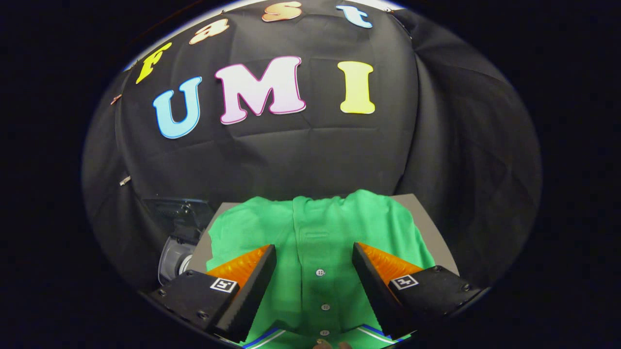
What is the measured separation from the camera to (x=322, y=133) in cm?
64.5

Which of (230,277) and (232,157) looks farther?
(232,157)

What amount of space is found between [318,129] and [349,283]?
62.8cm

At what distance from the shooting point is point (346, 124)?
24.92 inches

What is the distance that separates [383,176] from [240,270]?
83.4 cm

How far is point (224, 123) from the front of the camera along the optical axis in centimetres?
54.7

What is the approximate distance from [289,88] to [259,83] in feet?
0.416

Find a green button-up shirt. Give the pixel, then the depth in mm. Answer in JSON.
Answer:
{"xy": [315, 232], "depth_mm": 181}

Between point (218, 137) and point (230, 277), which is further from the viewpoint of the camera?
point (218, 137)

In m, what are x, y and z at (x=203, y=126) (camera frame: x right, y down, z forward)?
(-0.483, -0.276, 0.528)

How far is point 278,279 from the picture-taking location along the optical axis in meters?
0.131

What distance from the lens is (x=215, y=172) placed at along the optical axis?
661 mm

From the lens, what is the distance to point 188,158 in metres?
0.589

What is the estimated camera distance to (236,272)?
0.087 metres

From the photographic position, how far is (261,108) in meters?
0.546

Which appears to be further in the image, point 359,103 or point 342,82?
point 359,103

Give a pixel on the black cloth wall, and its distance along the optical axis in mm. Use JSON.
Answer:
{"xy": [310, 155], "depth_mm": 695}

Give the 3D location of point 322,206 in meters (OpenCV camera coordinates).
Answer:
(0.012, 0.041, 0.226)

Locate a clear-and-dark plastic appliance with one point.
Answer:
(177,242)

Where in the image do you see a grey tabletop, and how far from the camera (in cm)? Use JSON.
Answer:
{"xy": [439, 242], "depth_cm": 15.6}

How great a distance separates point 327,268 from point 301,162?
1.984 feet
